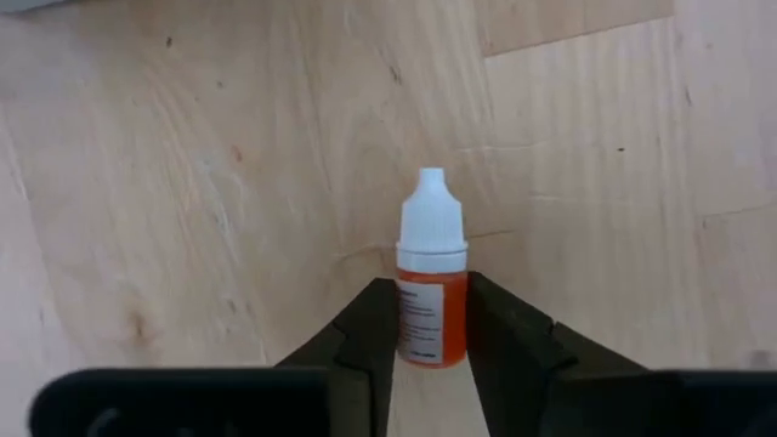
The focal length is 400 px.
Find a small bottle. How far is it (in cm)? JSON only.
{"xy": [432, 244], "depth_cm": 9.0}
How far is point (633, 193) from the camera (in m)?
0.09
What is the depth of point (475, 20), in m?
0.09
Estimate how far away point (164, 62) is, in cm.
9.6
